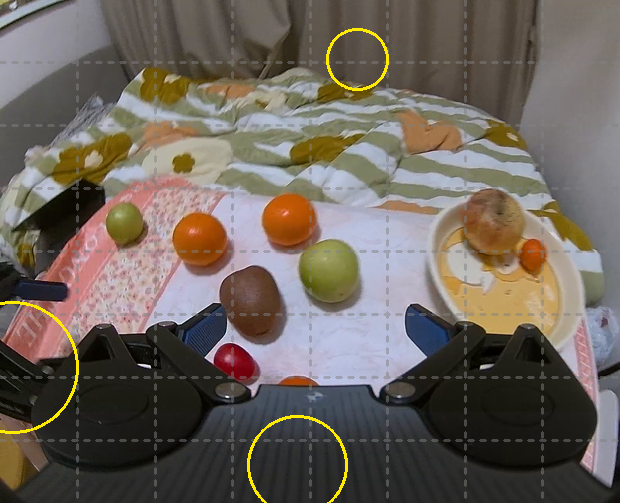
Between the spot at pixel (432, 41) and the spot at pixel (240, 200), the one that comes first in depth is the spot at pixel (240, 200).
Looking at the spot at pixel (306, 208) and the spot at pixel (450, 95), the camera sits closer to the spot at pixel (306, 208).
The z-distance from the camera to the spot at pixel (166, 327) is 9.0 cm.
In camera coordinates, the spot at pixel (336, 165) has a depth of 63.0 cm.
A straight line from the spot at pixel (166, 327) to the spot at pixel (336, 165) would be 58.3 cm long.
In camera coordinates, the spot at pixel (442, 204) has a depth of 57.0 cm.
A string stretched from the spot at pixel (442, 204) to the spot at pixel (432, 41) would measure 93.9 cm.
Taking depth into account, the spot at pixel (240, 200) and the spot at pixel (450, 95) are 128.3 cm apart.
